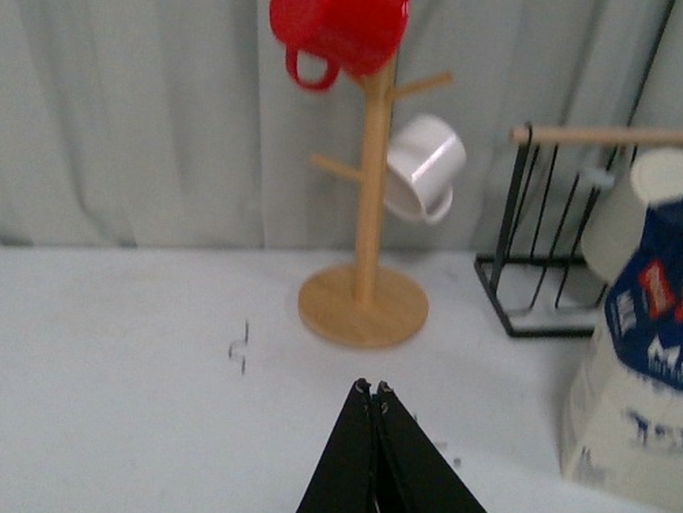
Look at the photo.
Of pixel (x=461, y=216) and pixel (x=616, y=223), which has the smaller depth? The closer one is pixel (x=616, y=223).
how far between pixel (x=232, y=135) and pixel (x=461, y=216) Estimated: 257 millimetres.
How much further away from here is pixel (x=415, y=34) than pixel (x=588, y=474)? 97 millimetres behind.
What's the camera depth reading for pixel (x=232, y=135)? It's roughly 525 millimetres from the lens.
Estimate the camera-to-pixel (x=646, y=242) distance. It's roughly 347 millimetres from the lens.
